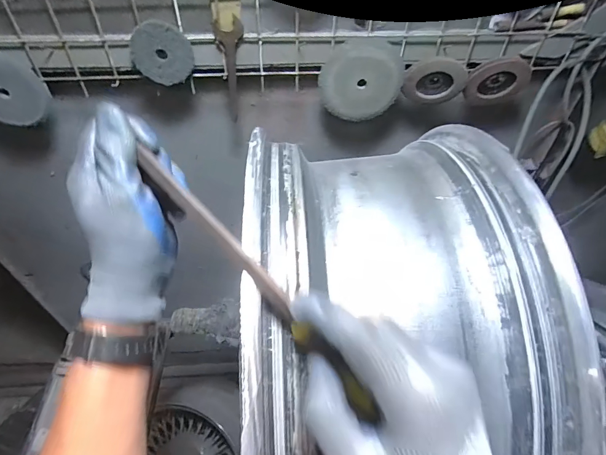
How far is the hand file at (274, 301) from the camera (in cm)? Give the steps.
Opposite edges: (139, 143), (381, 422)
Actual size ≈ 25.6 cm
Size in the image = sqrt((381 - 139)^2 + (422 - 143)^2) = 369 px
Focal length ≈ 370 px
Depth = focal length * actual size / size in the image = 370 * 25.6 / 369 = 25.7 cm
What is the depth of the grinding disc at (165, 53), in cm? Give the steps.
Opposite edges: (161, 21), (161, 85)
Actual size ≈ 9.1 cm
Size in the image = 85 - 21 = 64 px
Depth = focal length * actual size / size in the image = 370 * 9.1 / 64 = 52.6 cm
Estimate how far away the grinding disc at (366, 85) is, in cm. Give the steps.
Opposite edges: (317, 80), (403, 80)
Actual size ≈ 13.4 cm
Size in the image = 403 - 317 = 86 px
Depth = focal length * actual size / size in the image = 370 * 13.4 / 86 = 57.7 cm
